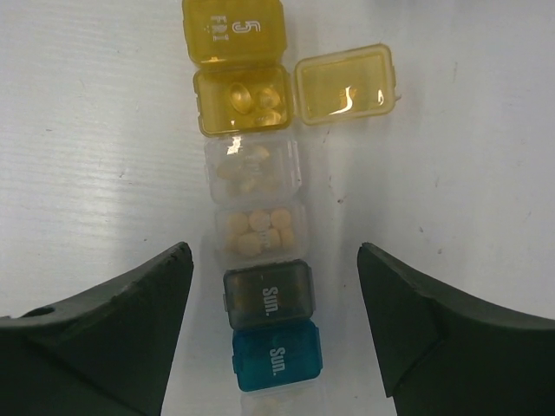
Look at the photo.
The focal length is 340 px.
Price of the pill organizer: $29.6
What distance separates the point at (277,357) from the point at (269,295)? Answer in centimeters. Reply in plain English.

In the real scene, the point at (277,357) and the point at (269,295) are separated by 2.9 cm, point to point.

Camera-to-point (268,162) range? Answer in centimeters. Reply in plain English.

Looking through the camera, point (268,162) is about 14.8 cm away.

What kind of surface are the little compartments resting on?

They are resting on a plain, pale grey-white surface.

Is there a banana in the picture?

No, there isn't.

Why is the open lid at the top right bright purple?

The open lid isn't purple; it is a see-through yellow.

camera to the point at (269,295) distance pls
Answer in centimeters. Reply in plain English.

Looking through the camera, the point at (269,295) is about 14.9 cm away.

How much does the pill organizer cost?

$29.6

